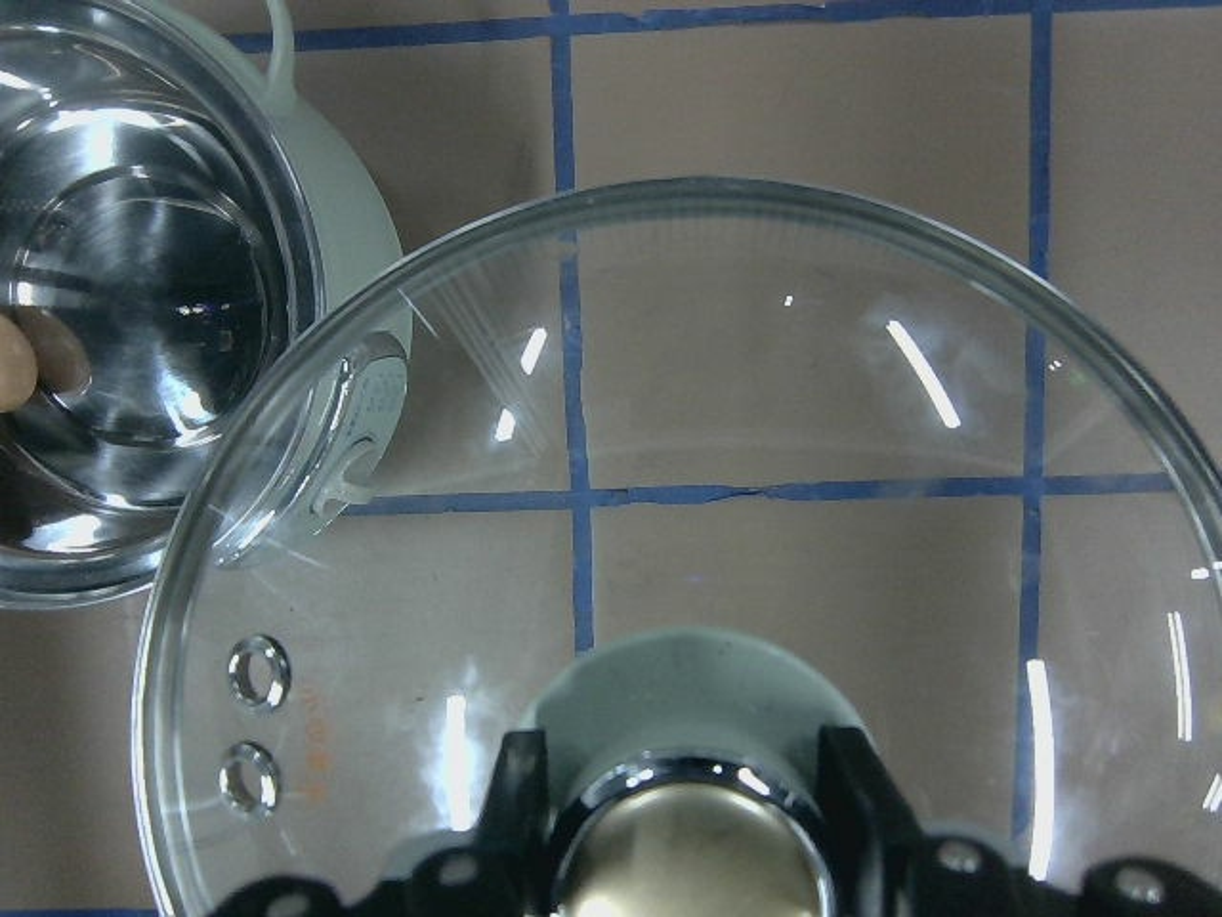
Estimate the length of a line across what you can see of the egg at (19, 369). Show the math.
Actual size: about 3.7 cm
Edges: (19, 329), (19, 407)
Apparent size = 407 - 329 = 78 px
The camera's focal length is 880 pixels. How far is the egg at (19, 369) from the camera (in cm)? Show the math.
Distance from the camera = focal length * actual size / apparent size = 880 * 3.7 / 78 = 41.7 cm
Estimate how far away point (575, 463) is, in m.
0.465
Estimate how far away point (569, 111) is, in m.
0.442
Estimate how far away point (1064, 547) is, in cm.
46.1
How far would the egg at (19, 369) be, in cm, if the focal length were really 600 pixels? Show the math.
Distance from the camera = focal length * actual size / apparent size = 600 * 3.7 / 78 = 28.5 cm
